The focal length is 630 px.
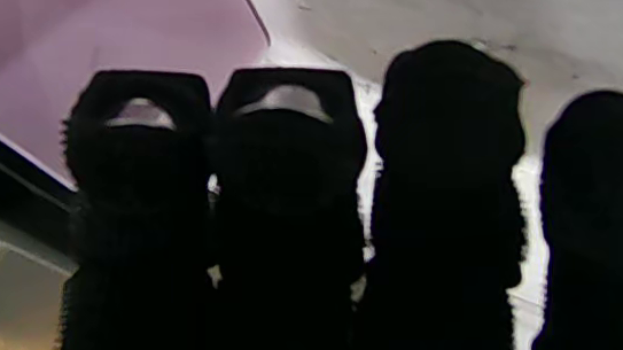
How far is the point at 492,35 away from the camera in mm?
112

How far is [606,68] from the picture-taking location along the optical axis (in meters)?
0.105

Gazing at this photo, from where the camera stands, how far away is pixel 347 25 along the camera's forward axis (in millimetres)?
136

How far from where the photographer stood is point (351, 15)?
0.432ft

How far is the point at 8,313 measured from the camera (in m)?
0.477

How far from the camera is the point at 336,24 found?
0.453 ft

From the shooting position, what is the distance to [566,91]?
0.117 meters
